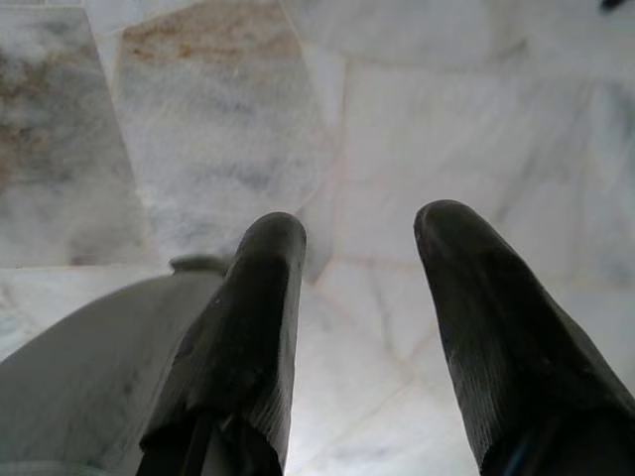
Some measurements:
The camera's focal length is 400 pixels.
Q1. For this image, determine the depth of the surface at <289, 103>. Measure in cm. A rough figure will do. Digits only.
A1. 63

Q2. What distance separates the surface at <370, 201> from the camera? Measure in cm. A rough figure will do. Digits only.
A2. 63

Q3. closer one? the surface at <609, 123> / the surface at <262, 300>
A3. surface at <262, 300>

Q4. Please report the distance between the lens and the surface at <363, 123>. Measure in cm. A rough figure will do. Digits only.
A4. 62

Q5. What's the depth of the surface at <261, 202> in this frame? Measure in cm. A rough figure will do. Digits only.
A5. 63

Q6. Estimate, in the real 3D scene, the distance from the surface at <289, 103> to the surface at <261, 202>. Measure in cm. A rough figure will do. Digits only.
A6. 16

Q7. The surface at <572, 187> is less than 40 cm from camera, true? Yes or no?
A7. No.

